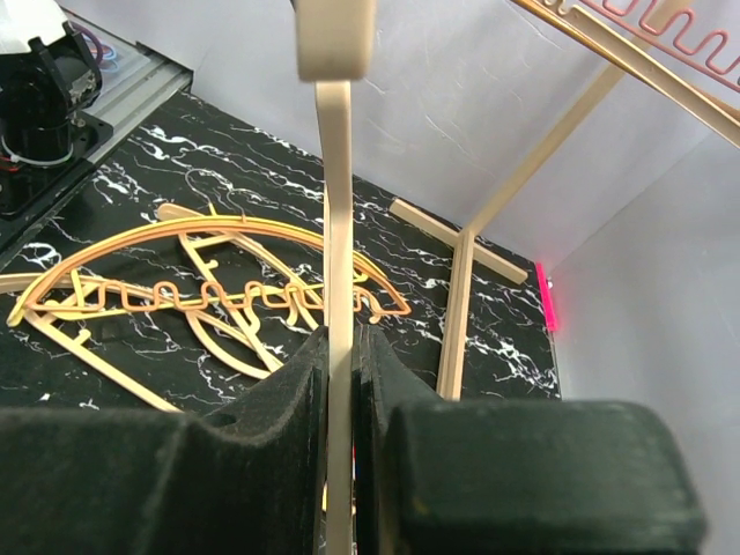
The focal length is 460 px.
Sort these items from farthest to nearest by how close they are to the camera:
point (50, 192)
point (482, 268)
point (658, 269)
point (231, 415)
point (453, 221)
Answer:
point (453, 221) > point (482, 268) > point (658, 269) > point (50, 192) > point (231, 415)

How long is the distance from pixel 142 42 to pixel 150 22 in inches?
1.47

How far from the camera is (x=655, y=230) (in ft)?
2.27

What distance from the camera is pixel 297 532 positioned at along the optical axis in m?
0.07

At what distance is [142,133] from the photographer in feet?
2.03

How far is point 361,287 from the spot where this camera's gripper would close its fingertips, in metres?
0.47

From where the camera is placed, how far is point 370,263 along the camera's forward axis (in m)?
0.64

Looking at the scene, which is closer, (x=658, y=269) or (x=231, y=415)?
(x=231, y=415)

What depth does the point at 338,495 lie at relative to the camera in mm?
108

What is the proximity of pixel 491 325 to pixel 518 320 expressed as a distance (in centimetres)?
6.6

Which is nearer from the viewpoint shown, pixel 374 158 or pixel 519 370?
pixel 519 370

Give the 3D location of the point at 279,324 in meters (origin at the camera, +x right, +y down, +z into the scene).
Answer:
(-0.107, 0.050, 0.533)

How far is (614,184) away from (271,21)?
60.2cm

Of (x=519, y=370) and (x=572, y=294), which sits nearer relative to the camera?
(x=519, y=370)

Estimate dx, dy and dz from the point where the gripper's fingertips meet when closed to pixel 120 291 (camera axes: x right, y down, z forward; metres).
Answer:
(-0.247, -0.006, 0.311)

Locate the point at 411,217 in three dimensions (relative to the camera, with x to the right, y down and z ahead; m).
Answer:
(0.067, -0.107, 0.767)

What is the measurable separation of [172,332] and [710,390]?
1.974 feet

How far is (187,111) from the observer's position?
27.19 inches

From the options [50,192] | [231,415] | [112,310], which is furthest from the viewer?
[50,192]

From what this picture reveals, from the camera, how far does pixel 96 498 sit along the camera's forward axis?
29 millimetres

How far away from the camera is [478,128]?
0.72m

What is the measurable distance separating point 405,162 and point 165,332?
0.49m

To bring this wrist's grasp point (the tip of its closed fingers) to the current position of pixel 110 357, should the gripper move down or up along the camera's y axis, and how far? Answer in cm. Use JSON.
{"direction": "down", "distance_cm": 5.5}

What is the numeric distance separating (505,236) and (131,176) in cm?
63.0

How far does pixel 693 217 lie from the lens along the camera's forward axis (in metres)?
0.64

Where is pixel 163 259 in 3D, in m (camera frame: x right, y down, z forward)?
(-0.235, -0.025, 0.514)

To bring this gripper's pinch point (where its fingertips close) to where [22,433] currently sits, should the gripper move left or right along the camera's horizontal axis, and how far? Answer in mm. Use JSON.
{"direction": "left", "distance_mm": 17}
